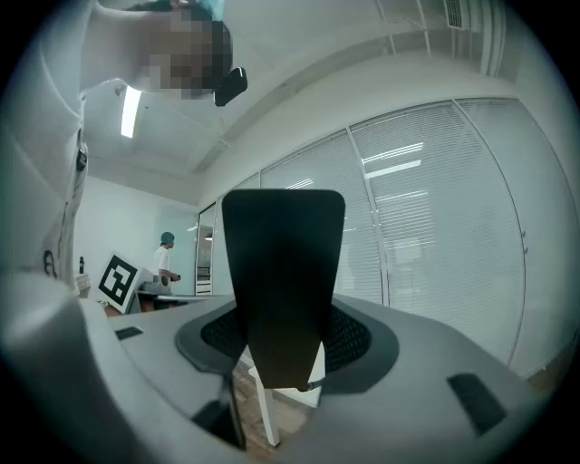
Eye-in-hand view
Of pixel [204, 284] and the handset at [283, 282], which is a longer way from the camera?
pixel [204, 284]
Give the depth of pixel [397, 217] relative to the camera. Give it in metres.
0.735 m
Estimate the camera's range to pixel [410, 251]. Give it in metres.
0.661 m
